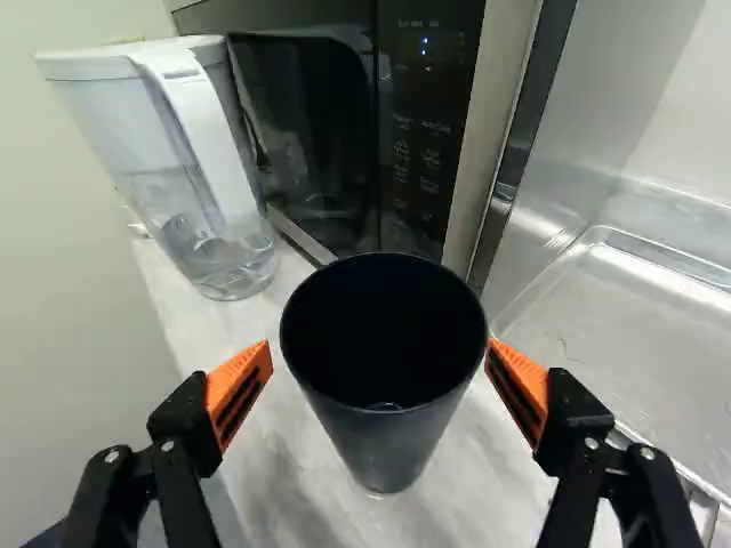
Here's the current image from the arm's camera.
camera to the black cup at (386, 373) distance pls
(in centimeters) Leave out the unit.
21.4
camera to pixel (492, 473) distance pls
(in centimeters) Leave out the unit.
21.0
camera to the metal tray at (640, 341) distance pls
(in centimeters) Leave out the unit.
29.1
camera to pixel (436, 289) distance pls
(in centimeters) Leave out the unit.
14.7
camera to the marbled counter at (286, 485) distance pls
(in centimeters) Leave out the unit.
21.0
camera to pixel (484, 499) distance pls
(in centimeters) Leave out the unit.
19.9
